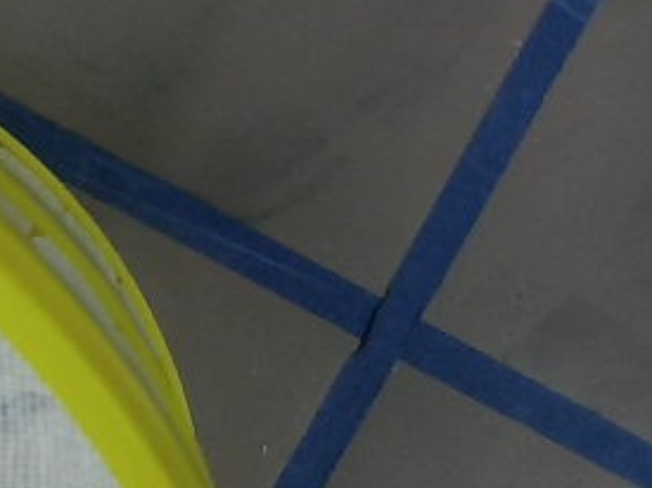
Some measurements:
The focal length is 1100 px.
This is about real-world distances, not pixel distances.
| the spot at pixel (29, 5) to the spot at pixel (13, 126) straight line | 2.5 centimetres. |
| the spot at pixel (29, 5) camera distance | 21.9 centimetres. |
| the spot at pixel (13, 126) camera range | 22.1 centimetres. |
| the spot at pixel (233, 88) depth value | 22.9 centimetres. |
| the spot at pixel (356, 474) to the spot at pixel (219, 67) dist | 9.4 centimetres. |
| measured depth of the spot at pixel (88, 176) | 22.5 centimetres. |
